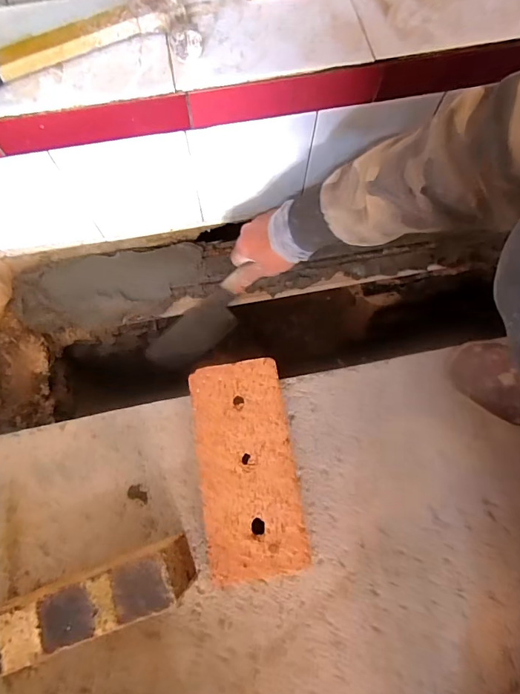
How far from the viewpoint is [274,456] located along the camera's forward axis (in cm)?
49.7

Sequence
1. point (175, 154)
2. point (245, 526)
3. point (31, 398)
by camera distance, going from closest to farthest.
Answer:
point (245, 526) → point (175, 154) → point (31, 398)

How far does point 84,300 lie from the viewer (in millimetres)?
655

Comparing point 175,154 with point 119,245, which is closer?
point 175,154

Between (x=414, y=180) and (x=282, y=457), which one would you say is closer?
(x=414, y=180)

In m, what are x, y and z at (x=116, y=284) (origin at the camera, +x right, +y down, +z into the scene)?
(-0.233, -0.103, 0.666)

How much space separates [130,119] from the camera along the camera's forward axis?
0.41 meters

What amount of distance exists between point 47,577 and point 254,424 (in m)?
0.30

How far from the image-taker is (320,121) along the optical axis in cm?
47.7

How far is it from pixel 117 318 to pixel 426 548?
20.74 inches

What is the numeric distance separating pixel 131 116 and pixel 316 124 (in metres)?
0.21

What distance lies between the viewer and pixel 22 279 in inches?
26.57

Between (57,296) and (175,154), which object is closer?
(175,154)

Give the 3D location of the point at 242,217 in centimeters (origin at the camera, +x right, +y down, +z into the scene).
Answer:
(-2.9, -20.5, 64.7)

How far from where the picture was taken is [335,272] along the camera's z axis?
0.69 meters

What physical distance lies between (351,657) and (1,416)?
551 millimetres

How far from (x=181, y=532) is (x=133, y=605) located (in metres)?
0.12

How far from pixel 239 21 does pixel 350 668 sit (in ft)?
2.32

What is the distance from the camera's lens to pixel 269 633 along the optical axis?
1.640ft

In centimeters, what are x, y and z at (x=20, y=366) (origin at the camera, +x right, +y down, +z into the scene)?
(-37.4, 2.6, 64.9)

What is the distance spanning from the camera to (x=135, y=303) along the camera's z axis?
0.66 meters

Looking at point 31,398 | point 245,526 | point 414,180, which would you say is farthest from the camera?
point 31,398

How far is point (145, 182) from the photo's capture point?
0.57 m
